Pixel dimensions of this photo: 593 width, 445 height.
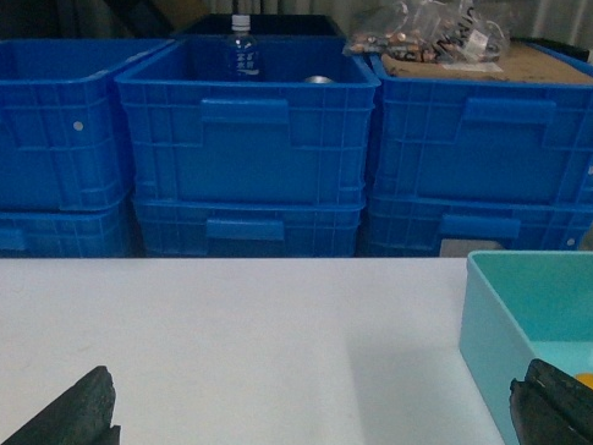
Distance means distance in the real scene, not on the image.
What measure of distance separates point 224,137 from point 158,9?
915 millimetres

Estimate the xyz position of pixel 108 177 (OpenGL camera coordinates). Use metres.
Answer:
(-0.234, 0.055, -0.612)

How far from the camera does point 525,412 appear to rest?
0.101 m

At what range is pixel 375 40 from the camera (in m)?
0.809

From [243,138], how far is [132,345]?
0.281 metres

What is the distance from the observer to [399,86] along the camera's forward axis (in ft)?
2.068

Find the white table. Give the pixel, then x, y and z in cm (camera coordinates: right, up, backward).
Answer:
(240, 346), at (-5.5, -12.3, -47.9)

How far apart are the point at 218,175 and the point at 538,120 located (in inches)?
15.73

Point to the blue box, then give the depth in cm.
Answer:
[484, 324], 41.6 cm

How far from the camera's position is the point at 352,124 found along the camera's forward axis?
2.018 feet

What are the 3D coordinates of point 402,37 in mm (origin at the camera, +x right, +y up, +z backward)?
(166, 290, -809)

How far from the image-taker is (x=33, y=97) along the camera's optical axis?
1.793 ft

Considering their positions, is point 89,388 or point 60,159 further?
point 60,159

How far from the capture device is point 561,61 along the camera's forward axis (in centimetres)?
82.9

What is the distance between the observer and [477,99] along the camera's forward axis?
62.3cm

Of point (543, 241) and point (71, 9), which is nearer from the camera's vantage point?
point (543, 241)

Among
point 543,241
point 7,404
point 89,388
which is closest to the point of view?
point 89,388

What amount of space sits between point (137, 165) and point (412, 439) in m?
0.461

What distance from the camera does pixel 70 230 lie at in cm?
61.2
